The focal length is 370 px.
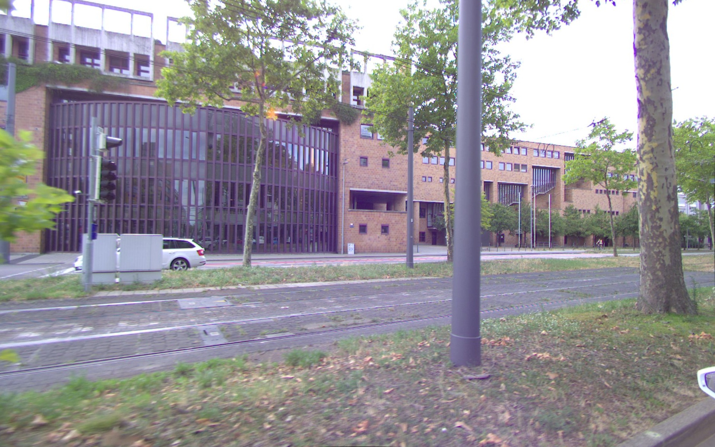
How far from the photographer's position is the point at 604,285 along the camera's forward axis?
11993 mm

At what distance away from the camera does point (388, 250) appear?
37.9m

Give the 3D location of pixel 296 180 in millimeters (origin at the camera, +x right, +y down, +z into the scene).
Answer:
(-5838, -4047, 33445)

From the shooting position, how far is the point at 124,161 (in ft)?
94.6

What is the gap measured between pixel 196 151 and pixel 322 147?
11.5 meters

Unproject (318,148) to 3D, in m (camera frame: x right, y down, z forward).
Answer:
(-4.04, -7.20, 35.29)

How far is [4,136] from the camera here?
252 centimetres

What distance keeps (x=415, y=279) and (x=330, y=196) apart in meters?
24.4

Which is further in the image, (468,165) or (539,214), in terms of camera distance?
(539,214)

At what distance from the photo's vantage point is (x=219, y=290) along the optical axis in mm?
10040

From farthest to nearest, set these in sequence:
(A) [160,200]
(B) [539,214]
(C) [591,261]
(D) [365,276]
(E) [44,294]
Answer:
(B) [539,214]
(A) [160,200]
(C) [591,261]
(D) [365,276]
(E) [44,294]

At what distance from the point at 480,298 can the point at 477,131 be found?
19.5 feet

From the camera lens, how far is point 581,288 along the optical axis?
1069 centimetres

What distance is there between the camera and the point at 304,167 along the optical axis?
34010mm

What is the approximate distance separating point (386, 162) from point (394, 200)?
435cm

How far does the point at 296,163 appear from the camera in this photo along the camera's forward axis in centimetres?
3350

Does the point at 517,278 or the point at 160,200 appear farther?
the point at 160,200

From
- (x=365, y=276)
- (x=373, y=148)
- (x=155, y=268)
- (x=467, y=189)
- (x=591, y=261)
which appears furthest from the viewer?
(x=373, y=148)

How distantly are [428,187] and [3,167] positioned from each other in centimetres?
6729

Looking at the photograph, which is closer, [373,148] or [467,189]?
[467,189]

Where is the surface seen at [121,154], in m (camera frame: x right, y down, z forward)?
(-18.64, -5.42, 28.66)

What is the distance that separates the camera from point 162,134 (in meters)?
28.9

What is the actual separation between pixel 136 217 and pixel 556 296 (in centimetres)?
2958
